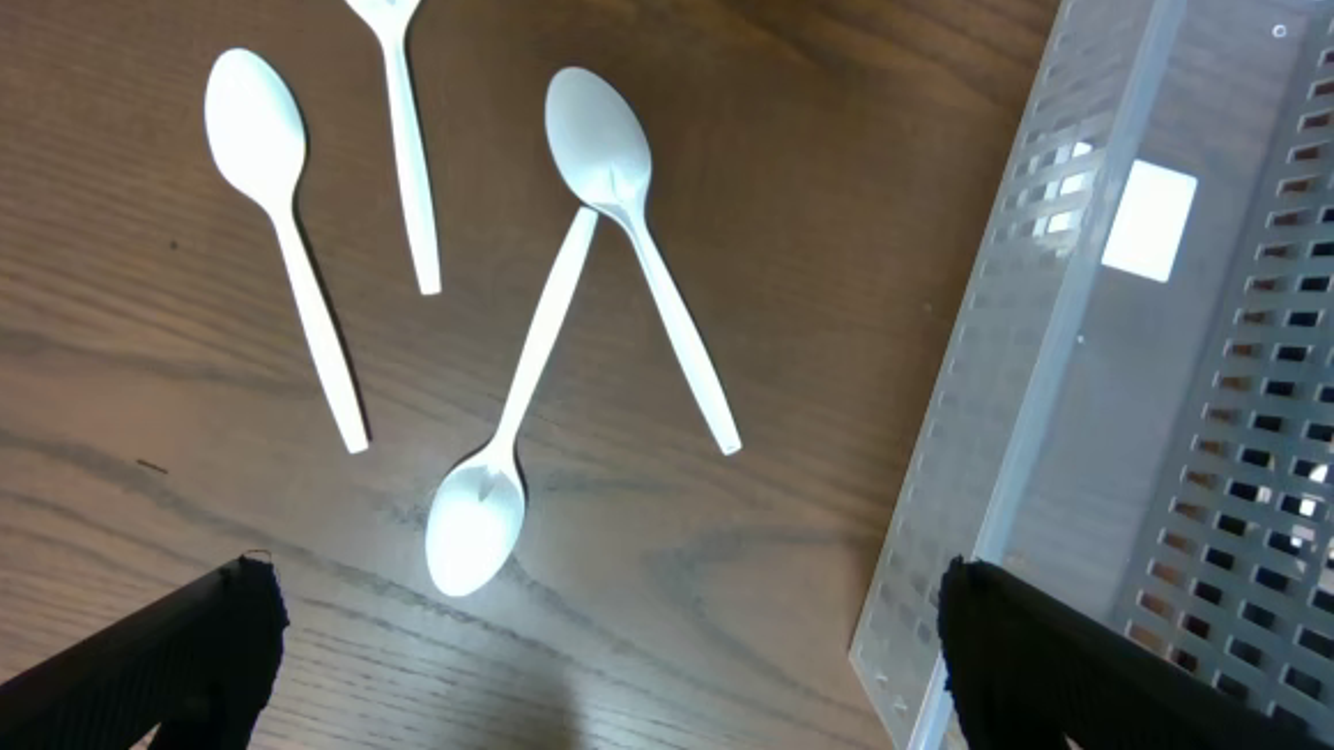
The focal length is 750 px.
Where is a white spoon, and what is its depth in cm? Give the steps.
Position in the image: (254, 118)
Edges: (228, 52), (360, 450)
Apparent size = sqrt((360 - 228)^2 + (450 - 52)^2) = 419 px
True size: about 16.7 cm
Distance = focal length * true size / apparent size = 750 * 16.7 / 419 = 29.9 cm
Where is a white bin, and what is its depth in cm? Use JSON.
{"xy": [1121, 463], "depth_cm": 31.0}
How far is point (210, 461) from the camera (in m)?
0.30
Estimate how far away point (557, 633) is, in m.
0.31
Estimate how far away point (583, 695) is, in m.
0.31
